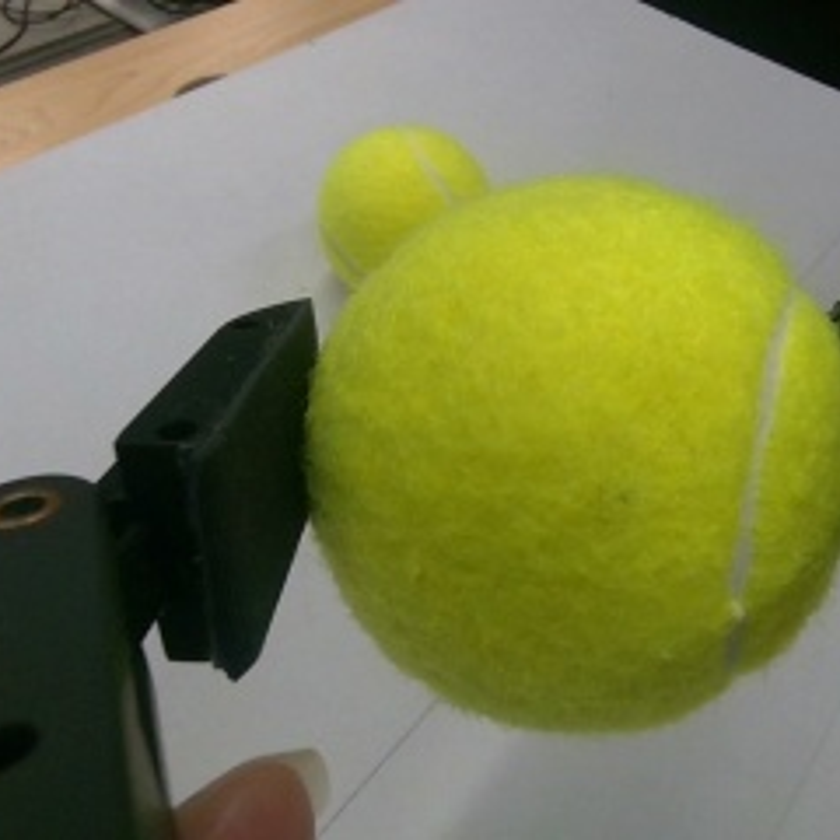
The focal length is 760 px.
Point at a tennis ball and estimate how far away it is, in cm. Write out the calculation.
Position in the image: (404, 173)
Edge pixels: (322, 236), (453, 141)
Size in the image = √((453 − 322)² + (236 − 141)²) = 162 px
Actual size ≈ 5.8 cm
Distance from the camera = focal length × actual size / size in the image = 760 × 5.8 / 162 = 27.2 cm
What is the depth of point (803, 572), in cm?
6.9
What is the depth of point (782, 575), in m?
0.067
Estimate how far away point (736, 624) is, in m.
0.066
